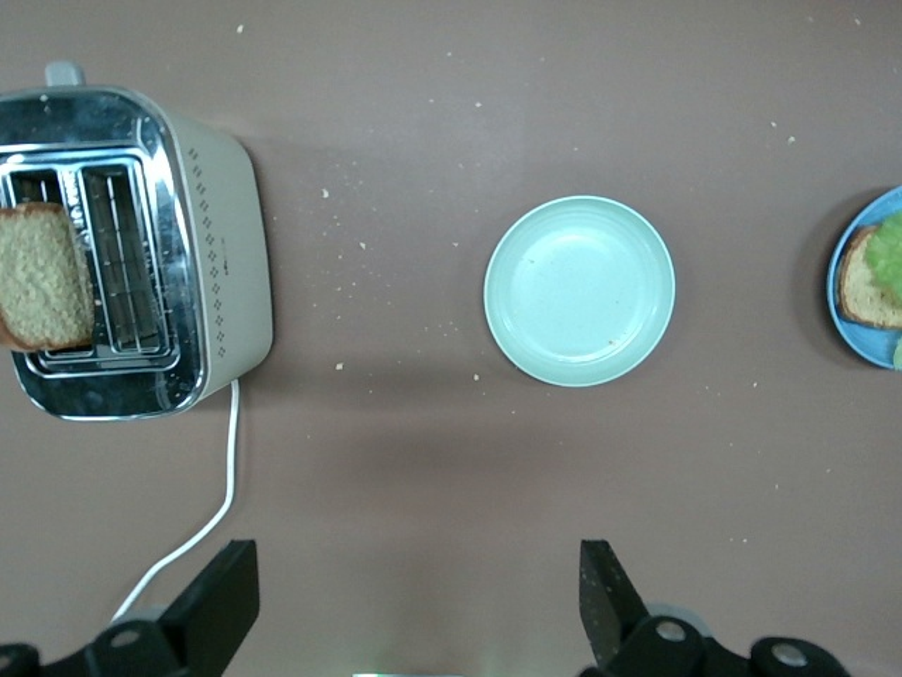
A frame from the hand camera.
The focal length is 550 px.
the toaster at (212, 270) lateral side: left
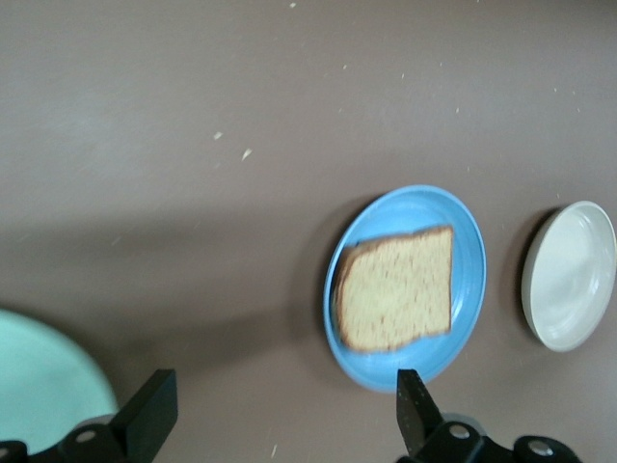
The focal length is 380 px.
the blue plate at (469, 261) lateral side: right
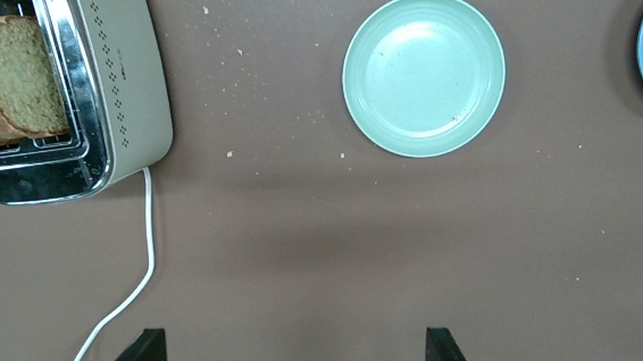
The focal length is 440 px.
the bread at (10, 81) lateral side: left
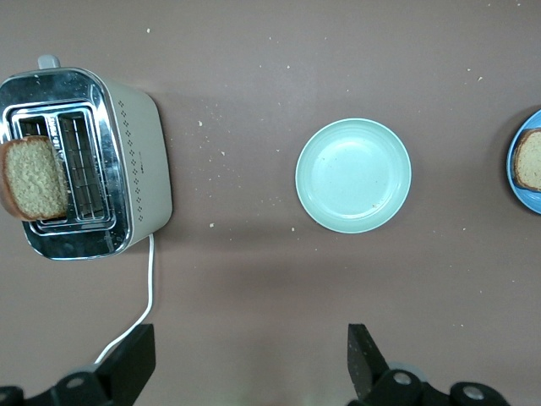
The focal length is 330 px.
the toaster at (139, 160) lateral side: left
